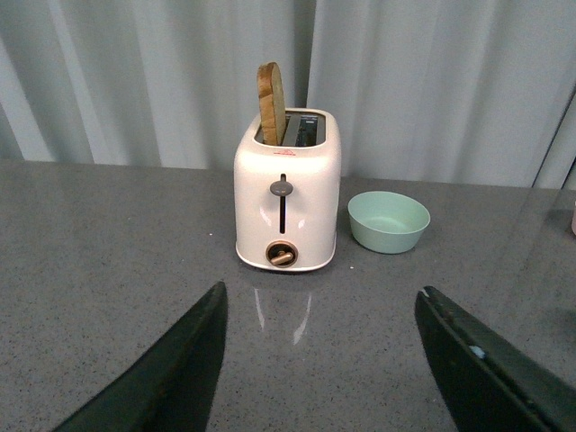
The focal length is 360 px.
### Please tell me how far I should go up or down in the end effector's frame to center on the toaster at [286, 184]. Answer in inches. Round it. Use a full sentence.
The gripper's vertical error to the toaster at [286, 184], expressed in its own frame, is 3 inches down.

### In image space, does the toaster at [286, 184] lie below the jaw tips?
No.

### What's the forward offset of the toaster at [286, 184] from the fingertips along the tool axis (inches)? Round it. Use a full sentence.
The fingertips would draw level with the toaster at [286, 184] after a forward move of 10 inches.

